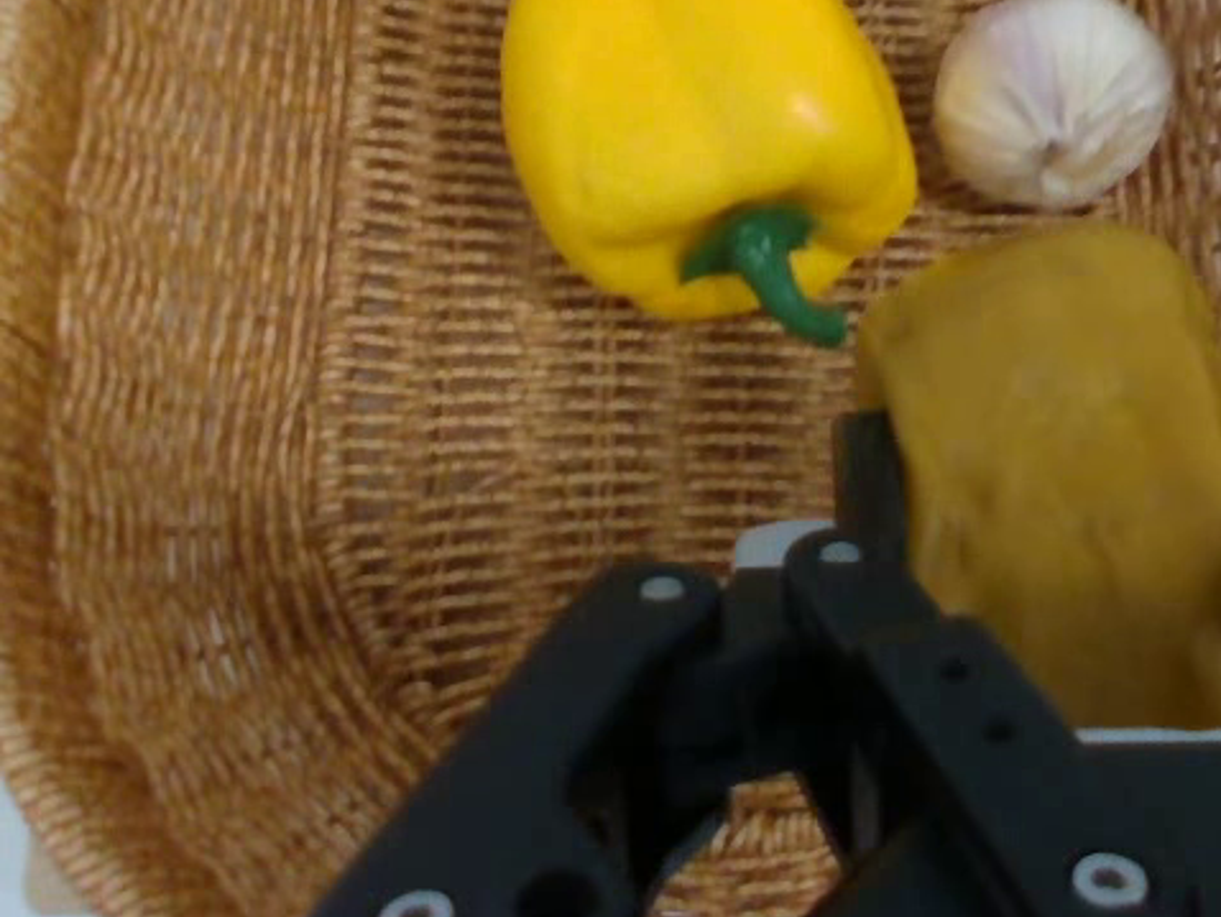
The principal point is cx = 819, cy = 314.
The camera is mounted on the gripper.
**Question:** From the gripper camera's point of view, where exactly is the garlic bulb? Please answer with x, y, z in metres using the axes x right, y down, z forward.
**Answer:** (0.047, -0.045, 0.310)

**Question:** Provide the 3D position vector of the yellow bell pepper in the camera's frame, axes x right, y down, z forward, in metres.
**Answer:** (-0.022, -0.035, 0.280)

